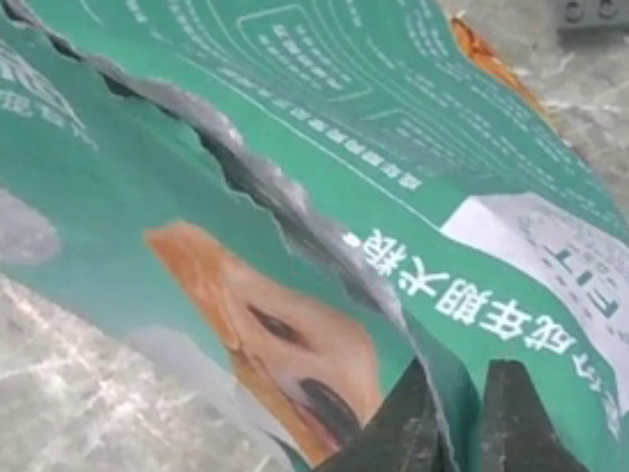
From this vantage point, how far off is point (86,298)?
Options: 0.572m | 0.147m | 0.290m | 0.074m
0.290m

Depth estimate for point (21,404), please.
Options: 0.352m | 0.507m
0.507m

Let me know the depth of point (620,132).
Options: 0.473m | 0.297m
0.473m

is point (120,284) more distant from the lens than point (26,337)
Options: Yes | No
No

Looking at this photo, what's the depth of point (484,157)?
Options: 0.035m | 0.066m | 0.235m | 0.124m
0.235m

how far between point (484,157) and point (517,150)
I need it in m.
0.021m

